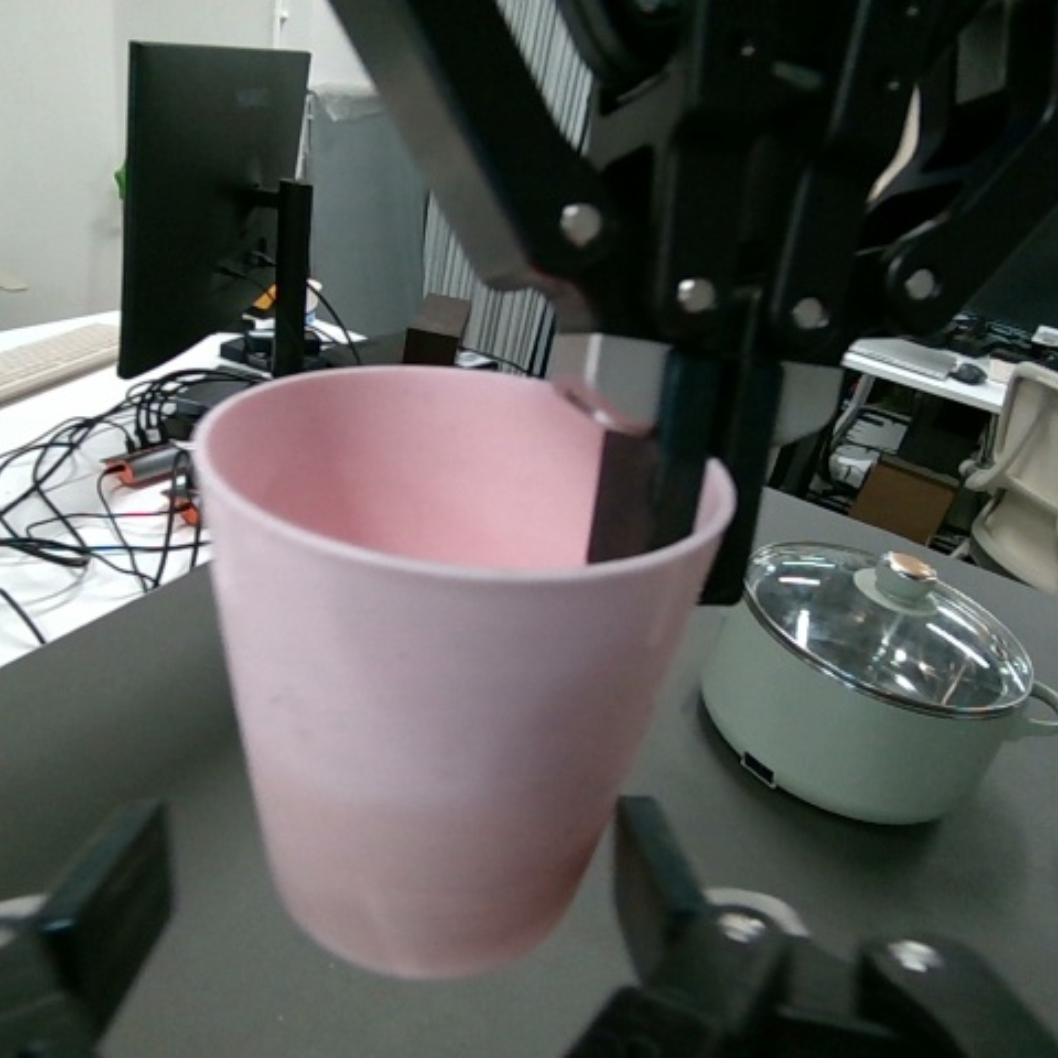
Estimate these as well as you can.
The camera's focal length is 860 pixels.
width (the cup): 7 cm
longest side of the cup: 11 cm
